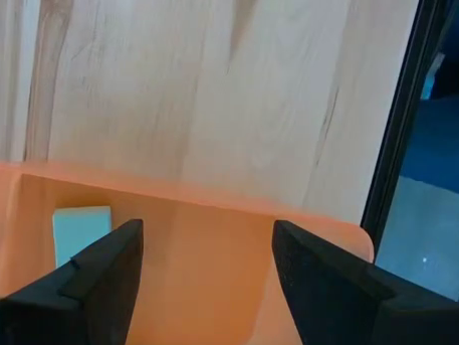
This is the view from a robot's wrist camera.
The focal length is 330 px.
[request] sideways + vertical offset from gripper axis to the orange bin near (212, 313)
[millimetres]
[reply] It's 9 millimetres right and 105 millimetres down.
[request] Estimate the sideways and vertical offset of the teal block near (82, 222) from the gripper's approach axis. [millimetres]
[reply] It's 64 millimetres left and 24 millimetres down in the gripper's frame.
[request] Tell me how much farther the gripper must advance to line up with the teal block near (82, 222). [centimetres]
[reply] Something like 5.6 centimetres.
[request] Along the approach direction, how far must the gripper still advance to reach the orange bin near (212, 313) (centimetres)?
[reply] It's 8.1 centimetres.
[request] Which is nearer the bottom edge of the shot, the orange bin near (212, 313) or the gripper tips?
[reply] The orange bin near (212, 313) is closer to the bottom edge than the gripper tips.
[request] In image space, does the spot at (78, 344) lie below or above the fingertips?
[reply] In the picture, the spot at (78, 344) is below the fingertips.
